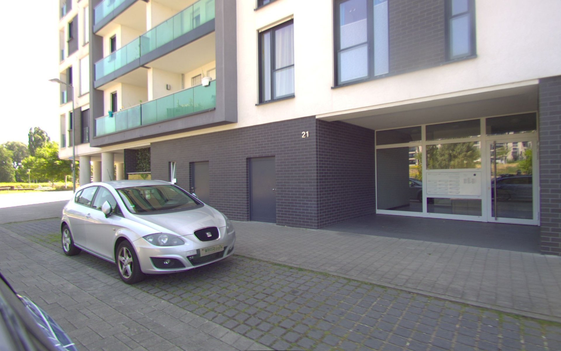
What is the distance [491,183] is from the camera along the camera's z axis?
8.25 meters

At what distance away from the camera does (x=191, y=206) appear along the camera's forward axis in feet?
16.6

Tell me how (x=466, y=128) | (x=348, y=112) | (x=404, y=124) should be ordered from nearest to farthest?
(x=348, y=112), (x=404, y=124), (x=466, y=128)

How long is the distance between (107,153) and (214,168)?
937cm

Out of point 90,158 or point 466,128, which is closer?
point 466,128

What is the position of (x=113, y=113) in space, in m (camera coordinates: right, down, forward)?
(-7.89, -2.89, 14.17)

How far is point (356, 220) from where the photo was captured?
357 inches

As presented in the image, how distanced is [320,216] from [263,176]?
2.25 metres

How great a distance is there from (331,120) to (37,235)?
876 cm

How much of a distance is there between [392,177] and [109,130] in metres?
13.2

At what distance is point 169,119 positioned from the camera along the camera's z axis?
1091 cm

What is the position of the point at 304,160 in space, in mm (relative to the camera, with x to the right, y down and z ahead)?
(777, -378, 7989)

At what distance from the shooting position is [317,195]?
767 centimetres

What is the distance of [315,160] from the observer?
25.3ft

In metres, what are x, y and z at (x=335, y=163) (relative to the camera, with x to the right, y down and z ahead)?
(1.71, -0.32, 8.39)

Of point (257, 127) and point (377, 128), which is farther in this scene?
point (377, 128)

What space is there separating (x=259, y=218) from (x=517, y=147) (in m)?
13.5

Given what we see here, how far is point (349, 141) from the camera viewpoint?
9.11 meters

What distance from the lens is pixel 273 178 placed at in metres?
8.77

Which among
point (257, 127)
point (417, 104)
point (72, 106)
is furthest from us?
point (72, 106)

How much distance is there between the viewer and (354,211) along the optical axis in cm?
911

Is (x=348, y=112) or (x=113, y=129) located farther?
(x=113, y=129)

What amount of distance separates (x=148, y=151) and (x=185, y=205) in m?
10.3
